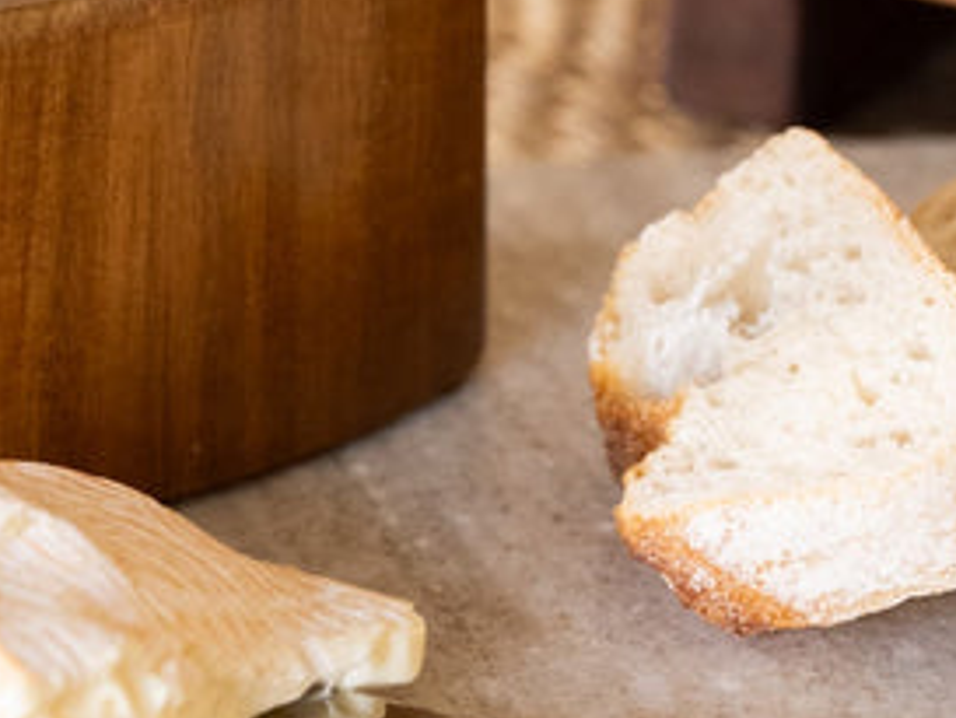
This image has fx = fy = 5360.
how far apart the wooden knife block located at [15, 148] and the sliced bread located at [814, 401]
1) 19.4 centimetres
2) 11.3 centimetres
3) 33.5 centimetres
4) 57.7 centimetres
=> 2
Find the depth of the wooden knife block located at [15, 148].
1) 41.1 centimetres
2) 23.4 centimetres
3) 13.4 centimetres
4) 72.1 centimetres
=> 4
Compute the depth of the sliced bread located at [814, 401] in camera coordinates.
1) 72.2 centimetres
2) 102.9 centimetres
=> 1
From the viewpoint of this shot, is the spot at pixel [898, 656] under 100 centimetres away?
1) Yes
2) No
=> 1
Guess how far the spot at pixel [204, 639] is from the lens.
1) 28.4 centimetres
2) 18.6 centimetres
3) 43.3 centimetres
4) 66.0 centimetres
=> 4
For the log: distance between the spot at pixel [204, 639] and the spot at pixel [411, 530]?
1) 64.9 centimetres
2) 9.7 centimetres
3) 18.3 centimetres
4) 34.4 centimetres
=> 2
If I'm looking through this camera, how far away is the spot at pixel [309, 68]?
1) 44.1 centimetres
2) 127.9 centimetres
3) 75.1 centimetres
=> 3
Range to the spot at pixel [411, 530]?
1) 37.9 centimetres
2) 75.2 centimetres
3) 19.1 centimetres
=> 2
